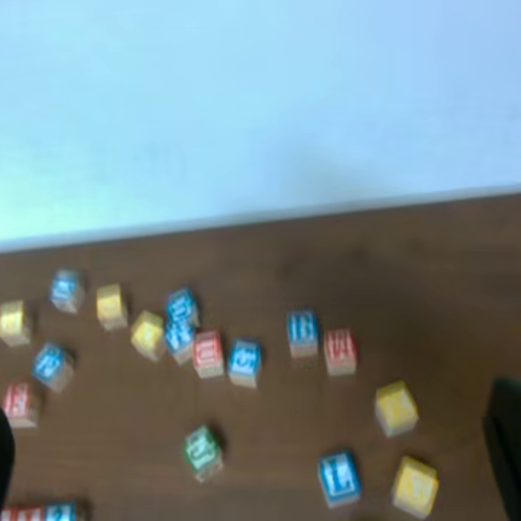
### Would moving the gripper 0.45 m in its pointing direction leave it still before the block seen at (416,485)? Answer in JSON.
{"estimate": false}

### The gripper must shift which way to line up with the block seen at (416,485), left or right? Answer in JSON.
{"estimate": "right"}

